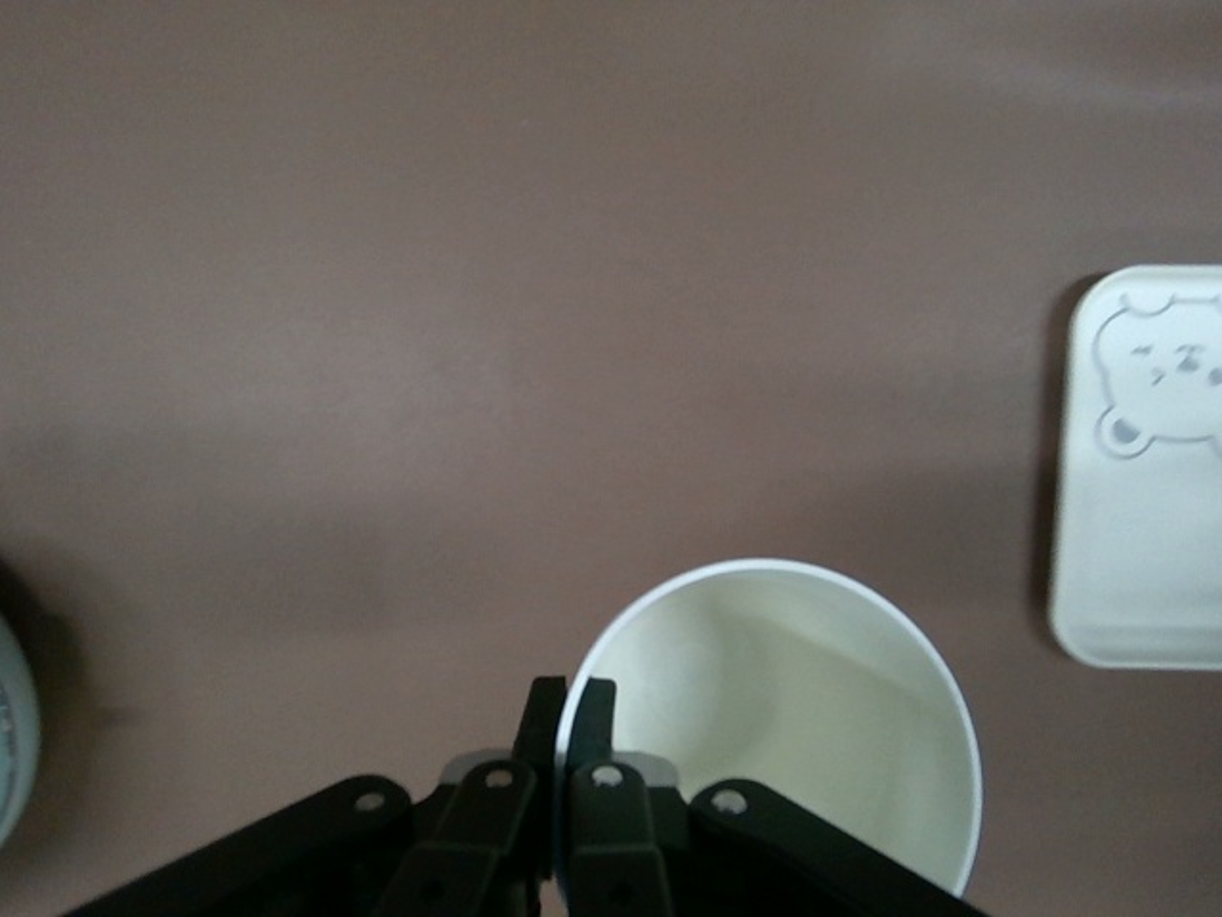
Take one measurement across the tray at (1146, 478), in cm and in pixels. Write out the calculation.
Physical size: about 22.3 cm
Edges: (1135, 266), (1135, 667)
Size in the image = 667 - 266 = 401 px
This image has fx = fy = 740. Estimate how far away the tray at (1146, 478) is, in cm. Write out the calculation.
Depth = focal length * physical size / size in the image = 740 * 22.3 / 401 = 41.2 cm
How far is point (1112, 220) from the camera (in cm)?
39.9
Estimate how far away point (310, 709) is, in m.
0.450
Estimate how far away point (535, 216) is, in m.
0.413
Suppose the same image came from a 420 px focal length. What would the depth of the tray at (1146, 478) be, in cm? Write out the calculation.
Depth = focal length * physical size / size in the image = 420 * 22.3 / 401 = 23.4 cm
